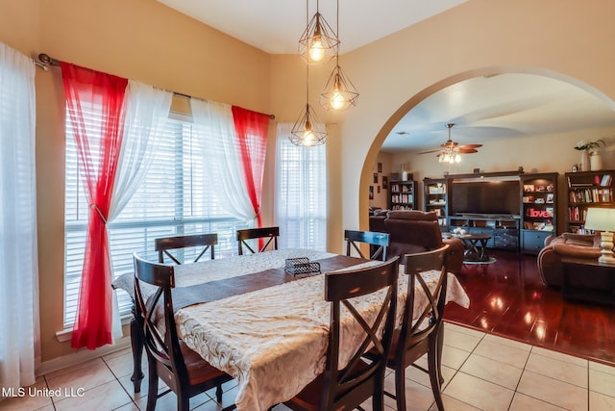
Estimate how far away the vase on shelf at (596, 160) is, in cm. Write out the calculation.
Opposite edges: (595, 150), (596, 170)
Actual size ≈ 39.1 cm
Size in pixels = √((596 − 595)² + (170 − 150)²) = 20 px
Focal length ≈ 290 px
Distance from the camera = focal length × actual size / size in pixels = 290 × 39.1 / 20 = 567.0 cm
